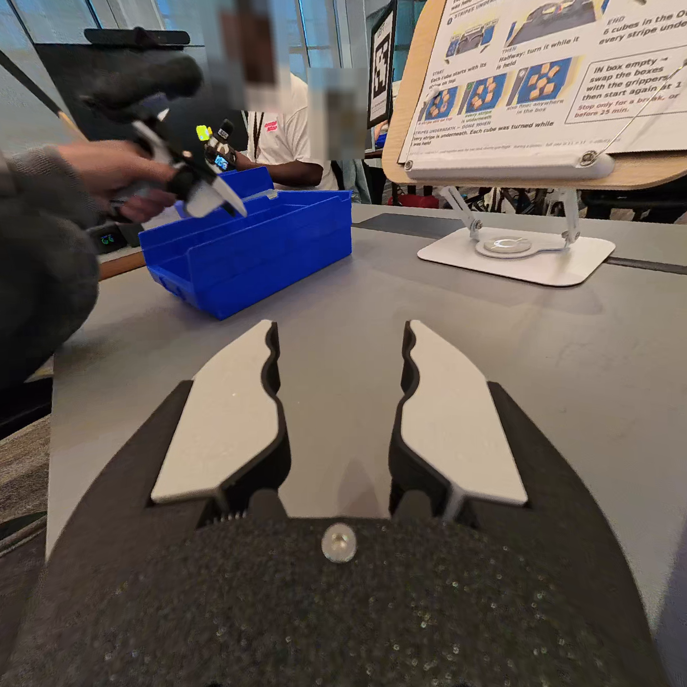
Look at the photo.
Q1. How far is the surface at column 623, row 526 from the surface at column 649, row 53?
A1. 34.6 cm

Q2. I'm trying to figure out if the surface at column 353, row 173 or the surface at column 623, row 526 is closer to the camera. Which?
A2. The surface at column 623, row 526

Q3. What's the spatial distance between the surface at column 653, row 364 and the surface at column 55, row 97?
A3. 541.0 cm

